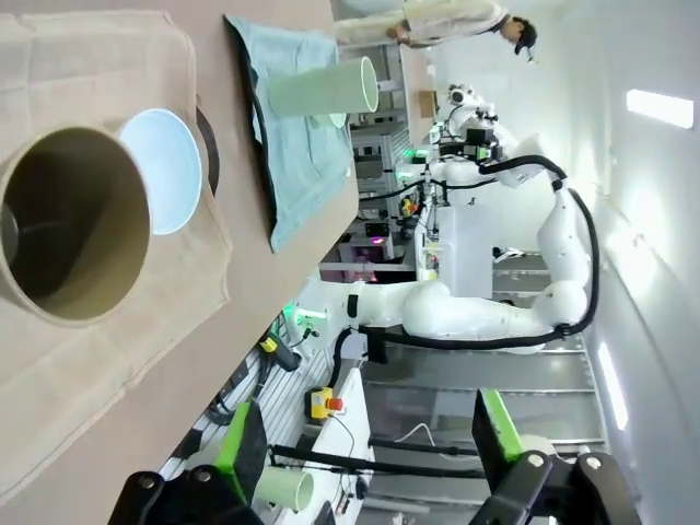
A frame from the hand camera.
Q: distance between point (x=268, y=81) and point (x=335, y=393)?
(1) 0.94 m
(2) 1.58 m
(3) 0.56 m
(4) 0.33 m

1

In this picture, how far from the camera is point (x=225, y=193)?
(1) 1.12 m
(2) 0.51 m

2

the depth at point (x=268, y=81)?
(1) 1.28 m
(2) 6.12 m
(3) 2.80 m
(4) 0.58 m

4

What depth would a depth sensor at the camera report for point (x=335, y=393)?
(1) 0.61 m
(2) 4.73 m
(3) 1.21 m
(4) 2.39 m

3

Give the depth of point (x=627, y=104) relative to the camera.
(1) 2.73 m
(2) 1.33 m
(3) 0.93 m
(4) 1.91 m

1

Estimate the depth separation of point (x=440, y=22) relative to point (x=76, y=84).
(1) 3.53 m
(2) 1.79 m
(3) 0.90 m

2

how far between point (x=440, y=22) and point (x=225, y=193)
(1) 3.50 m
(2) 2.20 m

2

